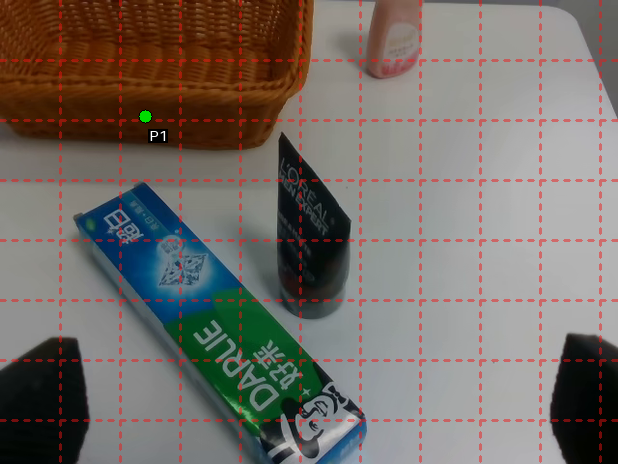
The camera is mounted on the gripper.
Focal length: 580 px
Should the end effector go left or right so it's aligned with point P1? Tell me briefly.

With respect to the fingers, point P1 is located on the left.

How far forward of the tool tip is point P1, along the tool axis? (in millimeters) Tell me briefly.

The axial distance from the jaws to point P1 is 366 millimetres.

